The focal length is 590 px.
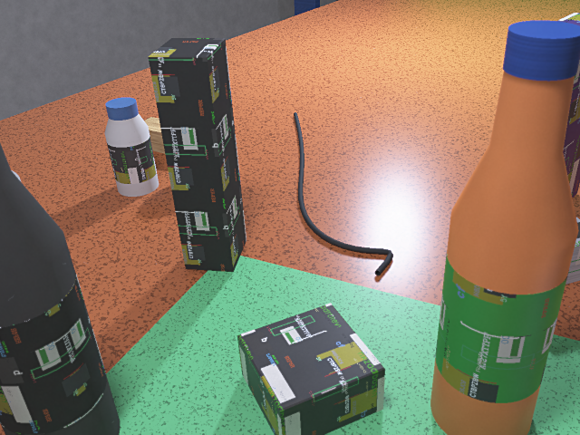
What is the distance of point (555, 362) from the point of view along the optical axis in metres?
0.39

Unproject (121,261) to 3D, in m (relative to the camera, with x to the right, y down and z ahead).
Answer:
(-0.148, 0.039, 0.522)

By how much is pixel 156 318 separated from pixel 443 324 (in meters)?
0.23

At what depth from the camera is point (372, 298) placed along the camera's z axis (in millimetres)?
458

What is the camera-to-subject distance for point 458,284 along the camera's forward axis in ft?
0.97

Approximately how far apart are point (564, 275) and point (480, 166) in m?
0.07

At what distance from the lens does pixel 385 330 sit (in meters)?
0.43

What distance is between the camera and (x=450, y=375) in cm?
32.6

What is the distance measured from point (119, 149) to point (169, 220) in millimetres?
91

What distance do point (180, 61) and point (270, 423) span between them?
0.24 meters

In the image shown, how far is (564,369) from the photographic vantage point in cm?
38.6

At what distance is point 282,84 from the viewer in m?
0.90

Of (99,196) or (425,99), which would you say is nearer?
(99,196)

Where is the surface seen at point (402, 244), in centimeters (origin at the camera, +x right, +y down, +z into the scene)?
(10.0, 2.4, 52.3)

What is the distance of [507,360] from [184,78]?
0.903 feet

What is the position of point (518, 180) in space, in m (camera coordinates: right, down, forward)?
(0.102, -0.016, 0.260)

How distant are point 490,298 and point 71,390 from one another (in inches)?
8.66

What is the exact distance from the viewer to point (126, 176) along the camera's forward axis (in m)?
0.61

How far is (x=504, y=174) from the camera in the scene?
0.26 meters
